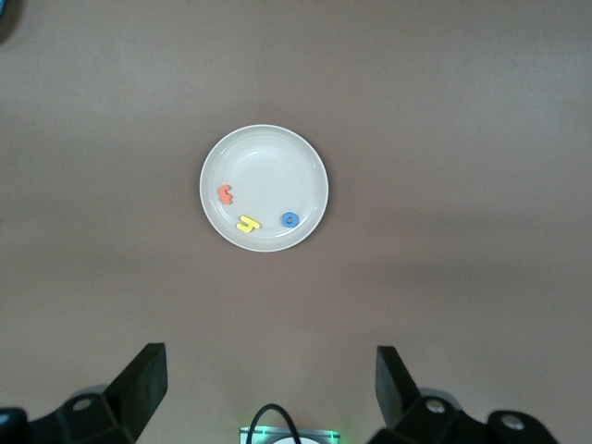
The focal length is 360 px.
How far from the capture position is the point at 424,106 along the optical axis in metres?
0.54

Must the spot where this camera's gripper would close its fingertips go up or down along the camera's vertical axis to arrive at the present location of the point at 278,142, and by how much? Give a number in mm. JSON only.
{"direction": "up", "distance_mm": 183}

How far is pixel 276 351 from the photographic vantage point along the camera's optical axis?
2.138ft

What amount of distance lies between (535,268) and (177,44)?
676mm

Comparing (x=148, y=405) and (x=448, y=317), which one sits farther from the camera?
(x=448, y=317)

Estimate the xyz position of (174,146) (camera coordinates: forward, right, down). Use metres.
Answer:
(0.564, -0.196, -0.121)

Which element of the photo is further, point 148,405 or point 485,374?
point 485,374

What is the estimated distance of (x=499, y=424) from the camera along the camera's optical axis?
0.10 meters

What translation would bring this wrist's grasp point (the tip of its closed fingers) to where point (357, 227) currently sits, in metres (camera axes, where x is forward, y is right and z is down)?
(0.425, 0.108, -0.054)

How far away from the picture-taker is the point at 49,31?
52.5 centimetres

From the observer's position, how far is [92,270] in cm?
62.1

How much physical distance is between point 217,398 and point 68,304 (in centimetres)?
32.3

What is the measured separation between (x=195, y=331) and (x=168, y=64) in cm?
44.9

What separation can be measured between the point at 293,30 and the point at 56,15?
13.65 inches

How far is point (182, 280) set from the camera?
0.62 meters

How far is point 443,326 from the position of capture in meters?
0.63

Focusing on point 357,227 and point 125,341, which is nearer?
point 357,227

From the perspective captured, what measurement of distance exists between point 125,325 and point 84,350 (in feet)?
0.33

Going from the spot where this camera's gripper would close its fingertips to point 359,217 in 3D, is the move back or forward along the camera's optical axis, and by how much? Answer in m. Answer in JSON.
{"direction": "forward", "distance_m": 0.421}

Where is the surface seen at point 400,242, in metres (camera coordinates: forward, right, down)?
(0.594, 0.170, 0.032)

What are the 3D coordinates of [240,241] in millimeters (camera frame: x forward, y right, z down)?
(582, -94, 30)

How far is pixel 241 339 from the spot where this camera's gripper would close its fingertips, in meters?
0.51

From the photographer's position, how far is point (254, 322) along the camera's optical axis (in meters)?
0.64

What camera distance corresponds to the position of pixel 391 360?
0.432 ft

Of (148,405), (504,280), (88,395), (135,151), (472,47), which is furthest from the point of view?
(504,280)

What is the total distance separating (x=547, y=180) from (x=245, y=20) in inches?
20.66

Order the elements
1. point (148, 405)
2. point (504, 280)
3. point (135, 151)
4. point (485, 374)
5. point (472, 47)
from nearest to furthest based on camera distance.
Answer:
point (148, 405) < point (472, 47) < point (135, 151) < point (504, 280) < point (485, 374)
